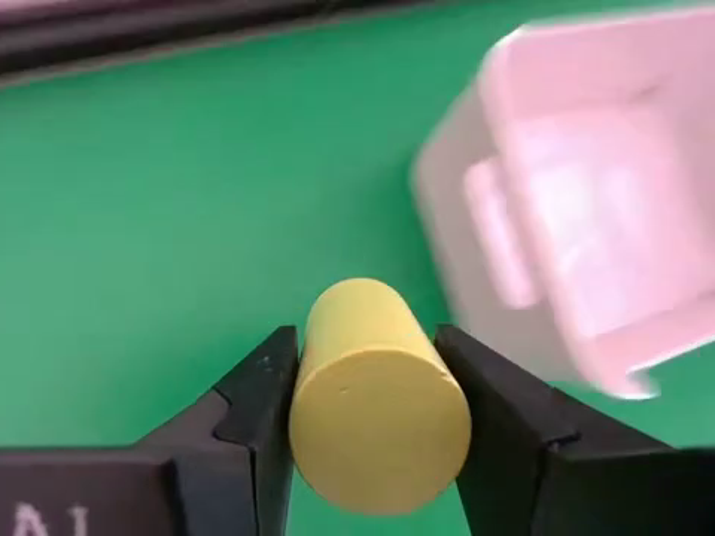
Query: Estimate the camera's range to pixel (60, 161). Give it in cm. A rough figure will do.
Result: 19
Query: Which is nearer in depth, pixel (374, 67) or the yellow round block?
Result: yellow round block
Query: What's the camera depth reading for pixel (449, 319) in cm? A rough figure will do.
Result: 24
